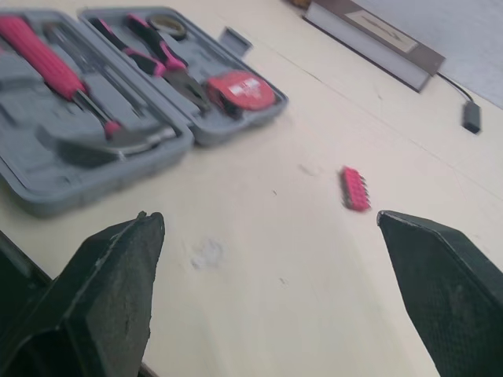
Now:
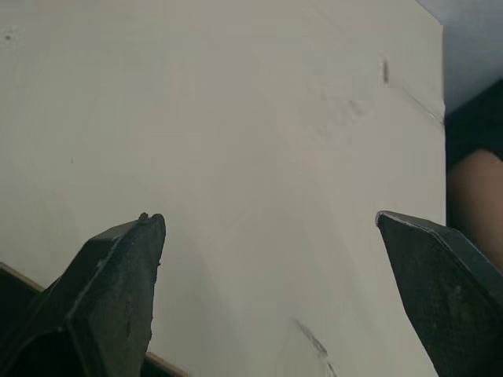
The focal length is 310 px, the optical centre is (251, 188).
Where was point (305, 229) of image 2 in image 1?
out of view
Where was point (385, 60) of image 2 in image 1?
out of view
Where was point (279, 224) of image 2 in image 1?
out of view
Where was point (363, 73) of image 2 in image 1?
out of view
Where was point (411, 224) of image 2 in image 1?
on the gripper
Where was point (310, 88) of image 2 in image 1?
hidden
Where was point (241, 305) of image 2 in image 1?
out of view
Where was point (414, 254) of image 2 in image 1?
on the gripper
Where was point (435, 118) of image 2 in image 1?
out of view
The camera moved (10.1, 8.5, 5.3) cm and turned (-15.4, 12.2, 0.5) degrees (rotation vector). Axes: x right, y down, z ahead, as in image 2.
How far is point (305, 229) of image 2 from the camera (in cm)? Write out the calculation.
Same point in image 1: out of view, so can't triangulate
Depth: about 18.6 cm
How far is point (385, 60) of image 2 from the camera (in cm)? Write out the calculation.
Same point in image 1: out of view, so can't triangulate
Depth: about 40.0 cm
